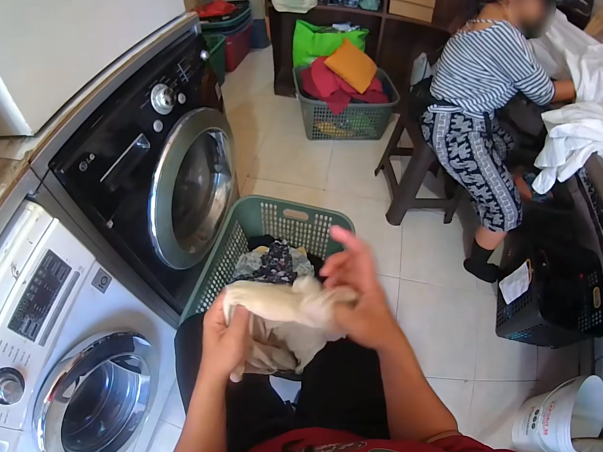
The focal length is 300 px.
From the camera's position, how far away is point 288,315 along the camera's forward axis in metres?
0.335

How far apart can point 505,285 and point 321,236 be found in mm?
805

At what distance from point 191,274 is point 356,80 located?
1.213 m

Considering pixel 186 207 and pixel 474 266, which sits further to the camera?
pixel 474 266

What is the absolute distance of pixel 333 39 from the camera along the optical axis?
1554mm

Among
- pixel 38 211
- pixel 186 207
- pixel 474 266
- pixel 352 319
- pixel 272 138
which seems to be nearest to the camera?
pixel 352 319

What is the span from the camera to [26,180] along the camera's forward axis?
1.063 feet

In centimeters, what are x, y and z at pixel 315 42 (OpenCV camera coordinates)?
(12.0, -110.4, 157.5)

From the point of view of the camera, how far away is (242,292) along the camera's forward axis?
13.21 inches

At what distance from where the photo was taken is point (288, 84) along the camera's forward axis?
1.923 metres

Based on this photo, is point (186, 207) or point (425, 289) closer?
point (186, 207)

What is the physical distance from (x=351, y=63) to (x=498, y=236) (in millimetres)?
1074

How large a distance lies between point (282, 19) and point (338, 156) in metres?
1.098

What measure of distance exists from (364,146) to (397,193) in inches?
19.50

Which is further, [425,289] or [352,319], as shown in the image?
[425,289]

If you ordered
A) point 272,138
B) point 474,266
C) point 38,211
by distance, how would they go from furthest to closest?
point 272,138 → point 474,266 → point 38,211

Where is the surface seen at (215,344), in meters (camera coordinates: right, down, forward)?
(-0.099, 0.141, 0.326)

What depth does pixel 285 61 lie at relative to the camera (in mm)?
1965

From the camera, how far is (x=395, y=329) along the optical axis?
0.999 ft

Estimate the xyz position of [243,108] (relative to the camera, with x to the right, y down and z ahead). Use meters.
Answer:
(-0.382, -0.806, 1.913)

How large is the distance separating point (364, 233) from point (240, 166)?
30.59 inches

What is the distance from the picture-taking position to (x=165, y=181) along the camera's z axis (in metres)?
0.632

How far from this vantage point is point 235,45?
208.0 centimetres
